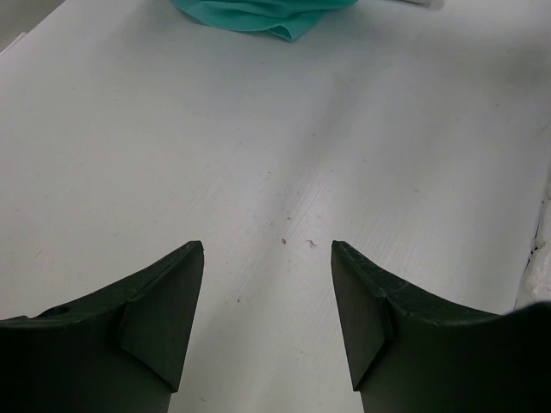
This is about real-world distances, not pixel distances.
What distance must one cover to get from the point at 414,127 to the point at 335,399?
0.287m

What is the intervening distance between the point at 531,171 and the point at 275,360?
0.317m

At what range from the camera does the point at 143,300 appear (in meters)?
0.084

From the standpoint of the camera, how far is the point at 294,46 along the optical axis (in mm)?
439

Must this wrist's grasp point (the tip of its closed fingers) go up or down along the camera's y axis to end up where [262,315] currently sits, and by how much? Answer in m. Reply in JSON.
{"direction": "down", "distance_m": 0.078}

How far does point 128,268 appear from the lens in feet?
1.086

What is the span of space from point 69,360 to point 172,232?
0.297 meters

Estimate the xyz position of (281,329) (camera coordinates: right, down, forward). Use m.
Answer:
(0.004, 0.104, 0.298)

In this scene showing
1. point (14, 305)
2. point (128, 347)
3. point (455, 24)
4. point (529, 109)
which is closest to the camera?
point (128, 347)

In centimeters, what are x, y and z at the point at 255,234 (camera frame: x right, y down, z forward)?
(-2.3, 2.3, 33.6)

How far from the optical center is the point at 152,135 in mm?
396

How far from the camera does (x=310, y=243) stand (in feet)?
1.076

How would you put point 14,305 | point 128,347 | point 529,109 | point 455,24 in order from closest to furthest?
1. point 128,347
2. point 14,305
3. point 529,109
4. point 455,24

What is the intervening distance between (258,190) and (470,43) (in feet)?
1.086

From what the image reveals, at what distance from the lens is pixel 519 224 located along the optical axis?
12.60 inches

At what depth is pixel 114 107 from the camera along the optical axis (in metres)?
0.419

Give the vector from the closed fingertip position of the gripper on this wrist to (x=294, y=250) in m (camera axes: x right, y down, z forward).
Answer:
(0.021, 0.022, 0.177)

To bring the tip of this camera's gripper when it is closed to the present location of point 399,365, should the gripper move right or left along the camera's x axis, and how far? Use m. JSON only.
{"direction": "right", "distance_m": 0.031}

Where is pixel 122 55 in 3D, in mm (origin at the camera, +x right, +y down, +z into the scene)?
(-213, -214, 457)

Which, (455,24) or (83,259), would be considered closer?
(83,259)

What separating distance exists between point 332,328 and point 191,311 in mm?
194

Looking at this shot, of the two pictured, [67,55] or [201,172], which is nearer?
[201,172]

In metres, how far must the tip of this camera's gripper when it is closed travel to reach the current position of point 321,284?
0.176

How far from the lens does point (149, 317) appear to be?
0.088 meters

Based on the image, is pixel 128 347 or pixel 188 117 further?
pixel 188 117

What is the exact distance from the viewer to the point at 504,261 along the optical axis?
1.007 ft

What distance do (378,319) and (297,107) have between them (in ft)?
1.156
